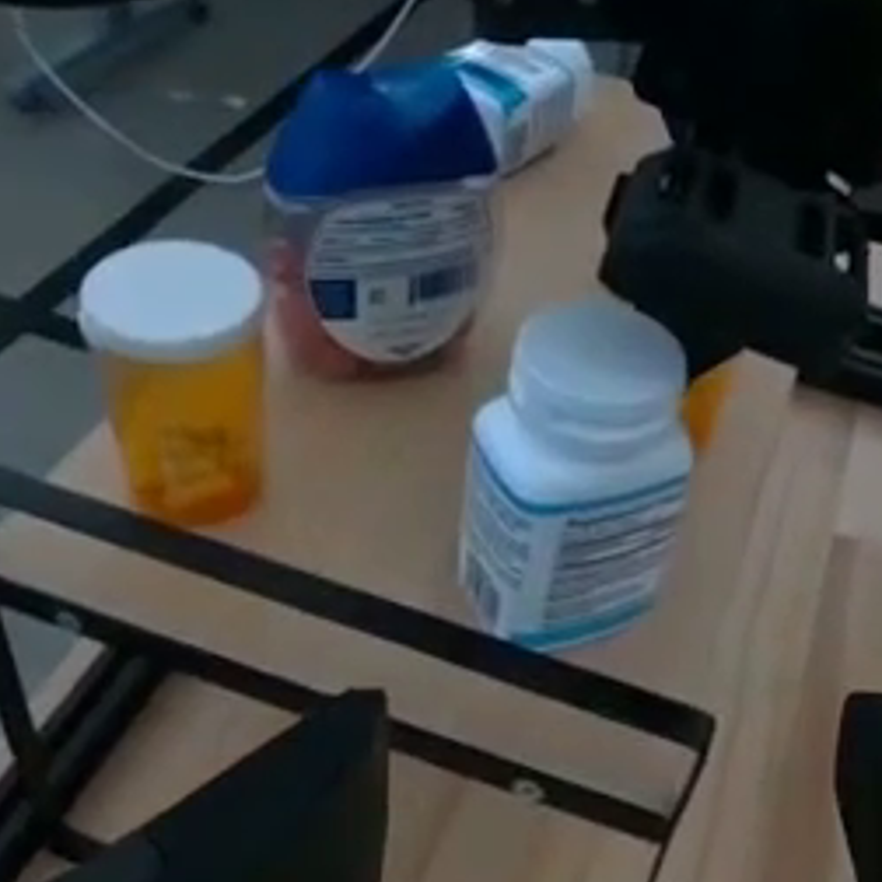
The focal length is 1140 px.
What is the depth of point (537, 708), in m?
0.285
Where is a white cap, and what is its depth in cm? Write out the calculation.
Location: (176, 288)
Endpoints: (78, 302), (260, 302)
Size in the image = 260 - 78 = 182 px
True size ≈ 4.4 cm
Distance from the camera = focal length × true size / size in the image = 1140 × 4.4 / 182 = 27.6 cm
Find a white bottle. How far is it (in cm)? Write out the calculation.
Location: (579, 463)
Endpoints: (469, 461), (684, 487)
Size in the image = √((684 - 469)² + (487 - 461)²) = 217 px
True size ≈ 5.2 cm
Distance from the camera = focal length × true size / size in the image = 1140 × 5.2 / 217 = 27.3 cm
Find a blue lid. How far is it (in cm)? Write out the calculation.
Location: (386, 127)
Endpoints: (278, 137), (480, 119)
Size in the image = √((480 - 278)² + (137 - 119)²) = 203 px
True size ≈ 5.8 cm
Distance from the camera = focal length × true size / size in the image = 1140 × 5.8 / 203 = 32.6 cm
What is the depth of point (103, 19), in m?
2.690
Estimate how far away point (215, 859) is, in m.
0.070
